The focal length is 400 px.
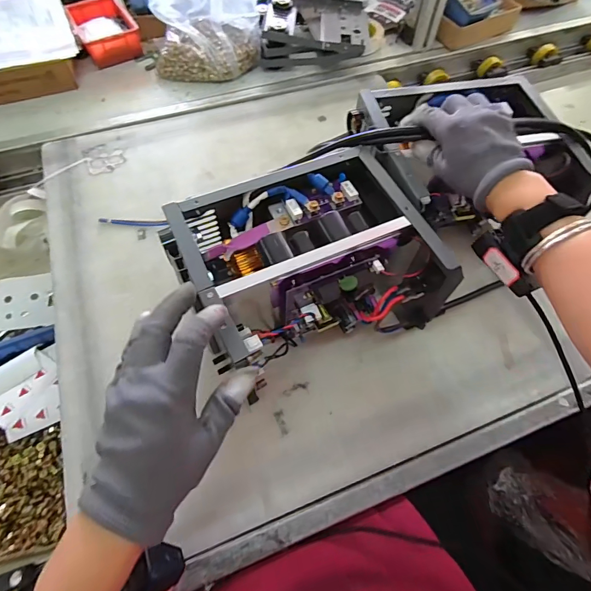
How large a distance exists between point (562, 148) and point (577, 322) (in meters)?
0.258

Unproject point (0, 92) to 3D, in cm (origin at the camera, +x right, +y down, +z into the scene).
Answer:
(-48.4, -33.6, 62.6)

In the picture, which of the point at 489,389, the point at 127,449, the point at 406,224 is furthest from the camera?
the point at 489,389

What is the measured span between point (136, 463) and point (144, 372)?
0.180 ft

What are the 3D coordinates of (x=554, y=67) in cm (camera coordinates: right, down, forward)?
(53.2, -47.2, 75.8)

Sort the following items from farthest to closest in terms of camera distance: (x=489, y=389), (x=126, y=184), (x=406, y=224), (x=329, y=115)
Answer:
(x=329, y=115)
(x=126, y=184)
(x=489, y=389)
(x=406, y=224)

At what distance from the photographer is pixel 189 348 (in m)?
0.275

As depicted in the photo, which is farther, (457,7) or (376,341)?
(457,7)

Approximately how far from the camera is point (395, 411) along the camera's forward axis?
449 millimetres

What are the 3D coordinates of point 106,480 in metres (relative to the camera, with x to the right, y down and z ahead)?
(-0.111, 0.107, 0.250)

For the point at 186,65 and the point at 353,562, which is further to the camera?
the point at 186,65

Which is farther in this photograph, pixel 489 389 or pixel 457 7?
pixel 457 7

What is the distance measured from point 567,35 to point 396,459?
1007 mm

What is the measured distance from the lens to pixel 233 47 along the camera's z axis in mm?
647

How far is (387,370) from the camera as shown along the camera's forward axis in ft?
1.523

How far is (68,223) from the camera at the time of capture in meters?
0.548

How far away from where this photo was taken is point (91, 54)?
0.677 m

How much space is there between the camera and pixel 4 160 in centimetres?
63.9

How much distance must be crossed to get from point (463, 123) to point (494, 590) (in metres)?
0.512

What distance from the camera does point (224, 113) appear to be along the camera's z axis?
0.642m

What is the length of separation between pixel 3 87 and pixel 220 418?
2.268 ft

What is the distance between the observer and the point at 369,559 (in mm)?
469

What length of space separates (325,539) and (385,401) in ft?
0.580
